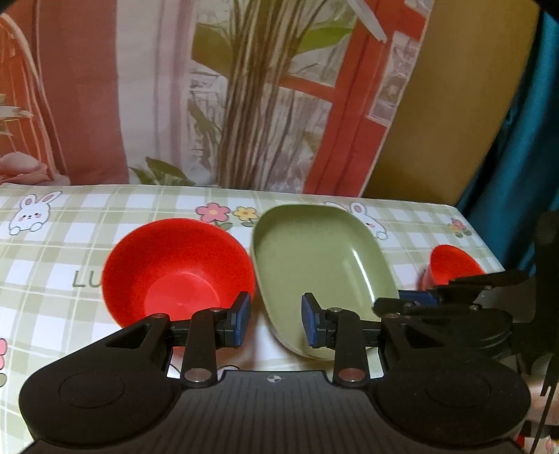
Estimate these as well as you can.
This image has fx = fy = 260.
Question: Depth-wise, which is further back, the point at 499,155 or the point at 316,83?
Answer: the point at 499,155

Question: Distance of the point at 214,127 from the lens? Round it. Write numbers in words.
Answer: eleven inches

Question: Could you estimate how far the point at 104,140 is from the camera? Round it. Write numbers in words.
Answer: ten inches

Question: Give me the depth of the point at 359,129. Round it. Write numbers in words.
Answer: twelve inches

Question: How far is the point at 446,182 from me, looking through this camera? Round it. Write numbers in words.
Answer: sixteen inches

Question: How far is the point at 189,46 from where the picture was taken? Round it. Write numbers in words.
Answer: eight inches

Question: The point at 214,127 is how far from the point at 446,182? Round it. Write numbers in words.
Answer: sixteen inches

